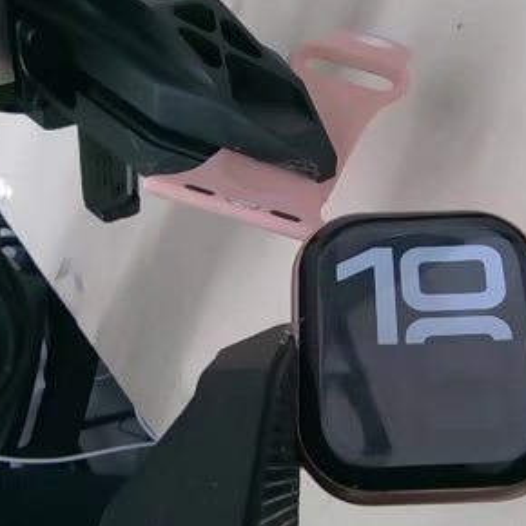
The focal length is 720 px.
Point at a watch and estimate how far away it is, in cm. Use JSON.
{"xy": [430, 403], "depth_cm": 9.0}
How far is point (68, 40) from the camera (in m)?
0.13
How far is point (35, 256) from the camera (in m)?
0.48
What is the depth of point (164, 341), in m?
0.33
